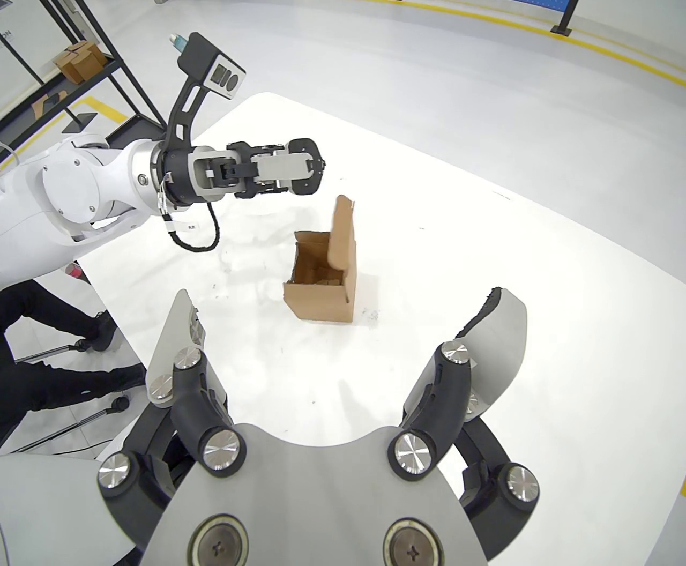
The estimated depth of the black rack at (84, 87) from the camera is 94.3 centimeters.
Comparing how far the point at (133, 342) and the carton at (321, 300) are from the camera, the farther is the point at (133, 342).
Seen from the camera, the point at (271, 229) lies further off than the point at (215, 393) by about 37.9 centimeters.
The straight-line distance between the carton at (321, 300) and the point at (215, 393) is 23.2 centimeters.
From the lens, the point at (505, 491) is about 6.2 centimeters away.
Measured in 3D, the distance from the point at (252, 79) to the black rack at (84, 87) is 139.7 centimeters.
In camera coordinates, the point at (30, 349) has a depth of 117.6 centimeters.
